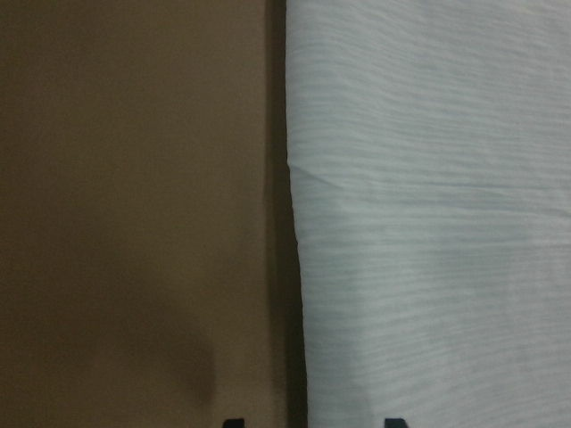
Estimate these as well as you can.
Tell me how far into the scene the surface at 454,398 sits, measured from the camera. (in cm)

approx. 18.8 centimetres

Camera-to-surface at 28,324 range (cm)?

approx. 14.7 centimetres

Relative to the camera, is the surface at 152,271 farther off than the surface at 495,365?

no

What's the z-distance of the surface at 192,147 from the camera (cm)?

approx. 17.2 centimetres

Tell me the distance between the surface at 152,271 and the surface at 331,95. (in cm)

approx. 10.8 centimetres

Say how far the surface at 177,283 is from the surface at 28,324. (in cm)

approx. 5.3 centimetres

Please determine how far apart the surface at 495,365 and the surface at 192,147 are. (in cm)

approx. 17.4 centimetres

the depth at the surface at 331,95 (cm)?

approx. 18.6 centimetres

